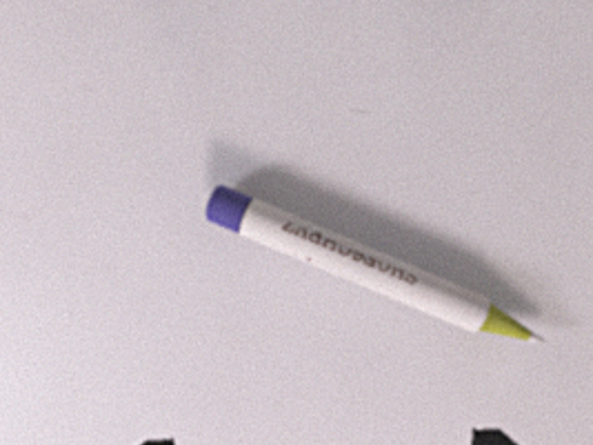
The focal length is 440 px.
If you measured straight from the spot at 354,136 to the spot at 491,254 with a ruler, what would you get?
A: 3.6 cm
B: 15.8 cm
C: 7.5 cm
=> C: 7.5 cm
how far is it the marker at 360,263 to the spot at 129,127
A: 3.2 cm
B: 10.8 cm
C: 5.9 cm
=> B: 10.8 cm
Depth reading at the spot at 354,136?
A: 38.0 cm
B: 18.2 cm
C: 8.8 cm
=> B: 18.2 cm
